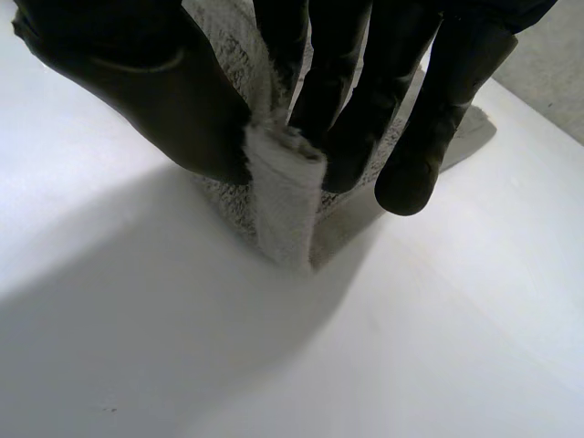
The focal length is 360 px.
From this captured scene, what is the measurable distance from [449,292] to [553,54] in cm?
55.9

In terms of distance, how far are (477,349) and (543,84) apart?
1.876 feet

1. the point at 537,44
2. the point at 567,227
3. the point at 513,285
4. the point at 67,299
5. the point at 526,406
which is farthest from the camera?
the point at 537,44

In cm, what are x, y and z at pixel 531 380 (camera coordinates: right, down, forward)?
(11.1, 7.5, 16.3)

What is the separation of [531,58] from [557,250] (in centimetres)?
44.4

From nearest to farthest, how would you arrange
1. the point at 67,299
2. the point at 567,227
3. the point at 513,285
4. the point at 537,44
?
the point at 67,299 → the point at 513,285 → the point at 567,227 → the point at 537,44

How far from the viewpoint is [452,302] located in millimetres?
173

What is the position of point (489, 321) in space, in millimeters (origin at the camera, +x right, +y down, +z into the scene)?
(99, 52, 175)

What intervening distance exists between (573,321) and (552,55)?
0.506 metres

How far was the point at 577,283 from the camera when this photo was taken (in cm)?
23.8

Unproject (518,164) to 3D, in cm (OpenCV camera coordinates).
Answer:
(21.7, -4.8, 33.6)

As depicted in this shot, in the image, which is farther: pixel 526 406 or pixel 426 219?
pixel 426 219

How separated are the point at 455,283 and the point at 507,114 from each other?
15.54 inches

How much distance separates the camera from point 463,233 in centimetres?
21.5

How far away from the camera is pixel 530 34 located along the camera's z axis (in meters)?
0.541

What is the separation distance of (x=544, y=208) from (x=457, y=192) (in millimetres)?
105

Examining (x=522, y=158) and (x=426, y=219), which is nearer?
(x=426, y=219)

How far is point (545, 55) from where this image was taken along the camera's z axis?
21.37 inches

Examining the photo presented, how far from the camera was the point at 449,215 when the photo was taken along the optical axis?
22.0 centimetres

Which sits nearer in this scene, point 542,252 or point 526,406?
point 526,406

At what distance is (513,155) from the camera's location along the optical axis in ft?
1.139

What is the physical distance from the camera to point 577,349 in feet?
0.635

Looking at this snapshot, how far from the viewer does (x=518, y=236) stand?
24.1 centimetres
